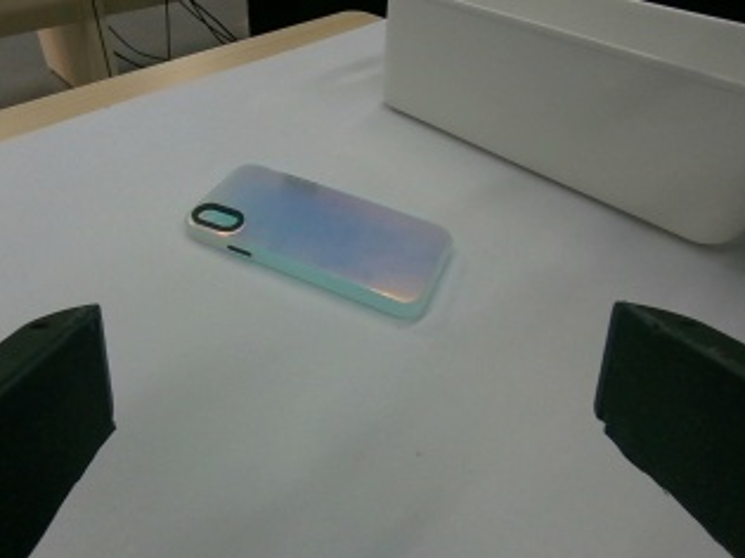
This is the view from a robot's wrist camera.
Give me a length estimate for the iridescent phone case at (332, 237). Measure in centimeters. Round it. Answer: 15
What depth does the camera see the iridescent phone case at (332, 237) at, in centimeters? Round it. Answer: 30
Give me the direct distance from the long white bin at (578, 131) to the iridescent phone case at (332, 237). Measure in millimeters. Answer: 172
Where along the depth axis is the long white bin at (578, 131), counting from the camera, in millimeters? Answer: 322
